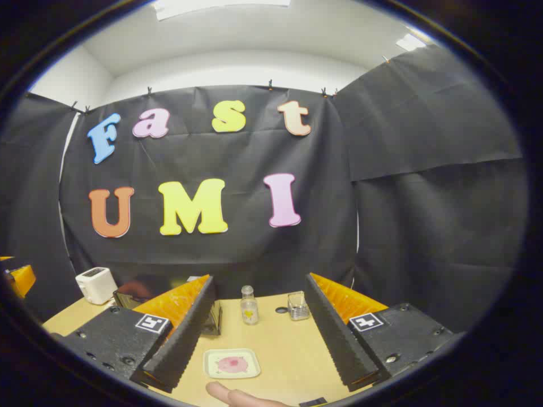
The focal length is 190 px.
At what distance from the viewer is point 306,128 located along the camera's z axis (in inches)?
41.29

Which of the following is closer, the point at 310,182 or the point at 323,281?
the point at 323,281

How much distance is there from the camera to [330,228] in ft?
3.401

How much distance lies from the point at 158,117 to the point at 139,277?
1056mm

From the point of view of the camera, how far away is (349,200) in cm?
105.9

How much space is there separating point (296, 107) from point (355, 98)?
411 mm

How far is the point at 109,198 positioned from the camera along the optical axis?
2.343 ft

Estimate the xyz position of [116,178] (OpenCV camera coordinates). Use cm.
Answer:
(-85.4, -16.7, 73.4)

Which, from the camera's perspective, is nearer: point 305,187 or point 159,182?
point 159,182

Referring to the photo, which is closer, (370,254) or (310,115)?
(370,254)

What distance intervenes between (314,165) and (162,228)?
0.940 meters

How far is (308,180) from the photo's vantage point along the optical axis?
1.029m

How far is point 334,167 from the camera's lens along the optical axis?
106.2 centimetres

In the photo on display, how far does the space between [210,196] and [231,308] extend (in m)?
0.643

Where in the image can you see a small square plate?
(231, 363)

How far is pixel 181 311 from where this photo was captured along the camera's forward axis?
81 mm

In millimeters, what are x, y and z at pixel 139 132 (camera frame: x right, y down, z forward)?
(-751, -479, 778)

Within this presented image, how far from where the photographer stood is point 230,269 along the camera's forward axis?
891mm
